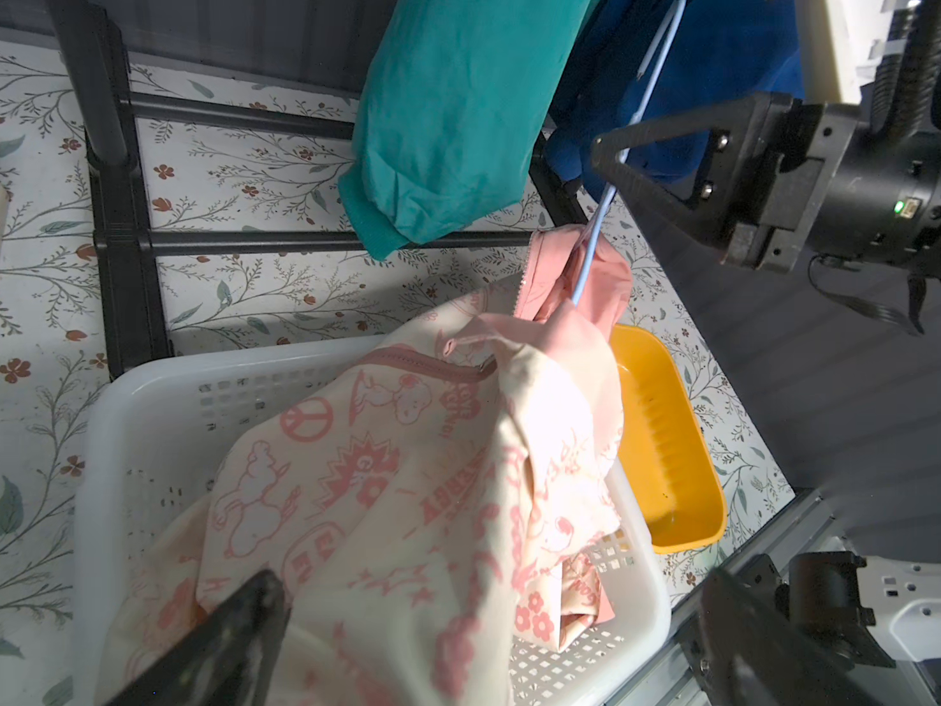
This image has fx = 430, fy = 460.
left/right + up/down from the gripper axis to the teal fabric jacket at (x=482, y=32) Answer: left: 0.3 centimeters, up: 12.2 centimeters
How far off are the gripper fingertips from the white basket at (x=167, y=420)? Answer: approx. 25.5 centimeters
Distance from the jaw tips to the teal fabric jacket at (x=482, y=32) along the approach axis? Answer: approx. 19.1 centimeters
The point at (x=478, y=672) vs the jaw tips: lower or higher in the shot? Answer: lower
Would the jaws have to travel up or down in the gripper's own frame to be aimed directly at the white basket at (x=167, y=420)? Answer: down
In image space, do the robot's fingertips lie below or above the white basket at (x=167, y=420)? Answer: below
